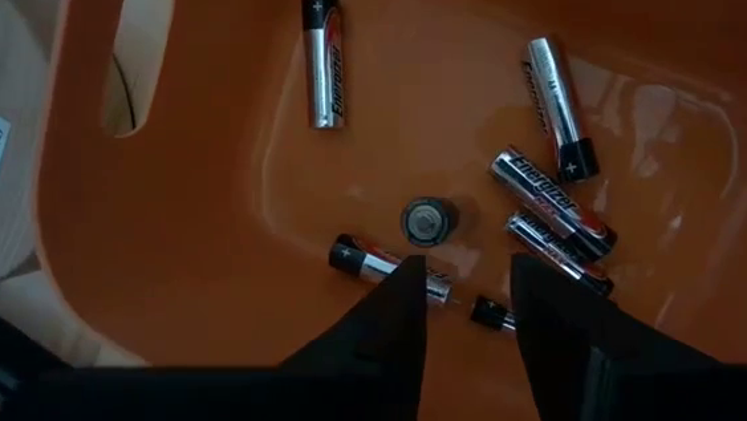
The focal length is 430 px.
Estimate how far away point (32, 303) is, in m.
0.224
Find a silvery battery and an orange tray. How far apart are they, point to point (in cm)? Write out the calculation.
Silvery battery: at (575, 223), depth ~ 14.4 cm
Orange tray: at (195, 210), depth ~ 15.3 cm
Difference in the image plane ~ 13.2 cm
Depth difference = 15.3 - 14.4 = 0.9 cm
Distance = sqrt(difference in the image plane**2 + depth difference**2) = sqrt(13.2**2 + 0.9**2) = 13.2 cm
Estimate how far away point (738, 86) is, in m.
0.137
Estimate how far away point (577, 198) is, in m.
0.154
